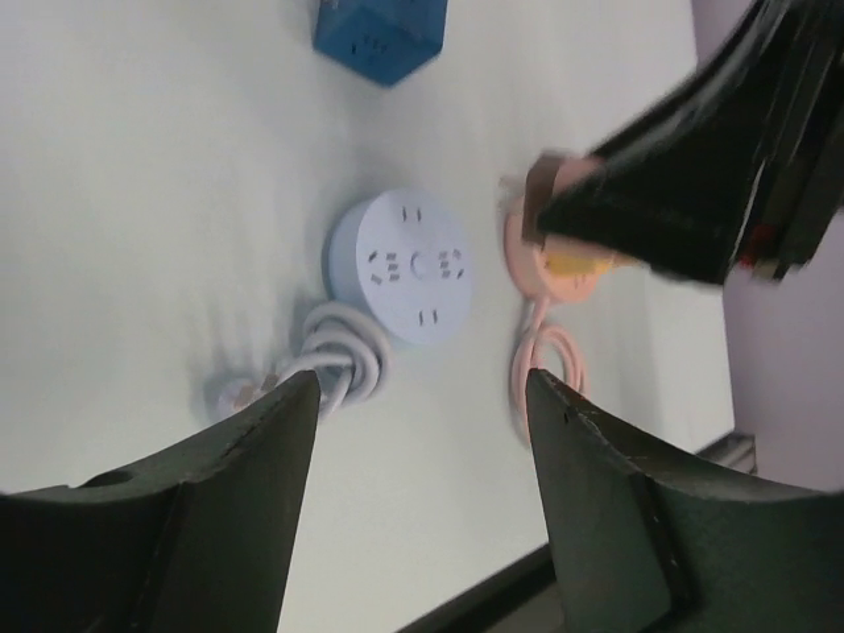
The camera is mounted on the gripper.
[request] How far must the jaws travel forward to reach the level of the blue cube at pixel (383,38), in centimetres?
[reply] 24.6 centimetres.
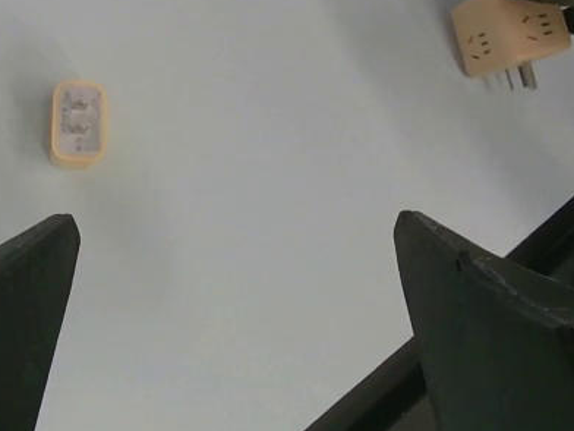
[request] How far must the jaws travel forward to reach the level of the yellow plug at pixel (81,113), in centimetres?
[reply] 12.8 centimetres.
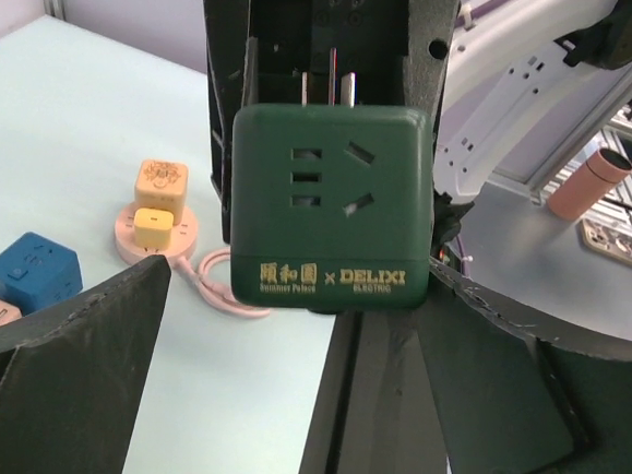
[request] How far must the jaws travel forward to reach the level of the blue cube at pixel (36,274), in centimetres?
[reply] 12.6 centimetres.
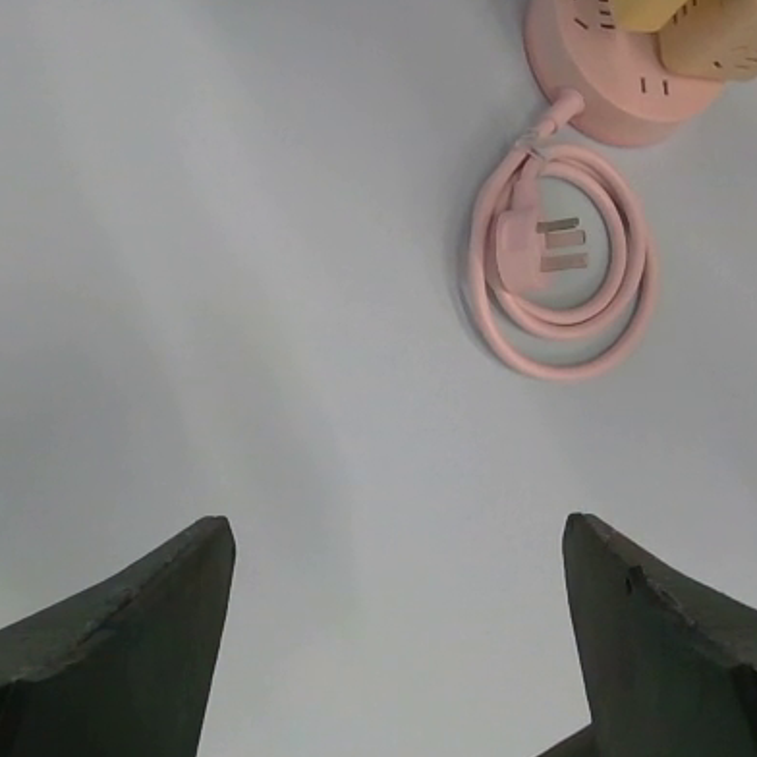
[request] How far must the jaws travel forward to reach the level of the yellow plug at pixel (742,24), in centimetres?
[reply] 26.2 centimetres.
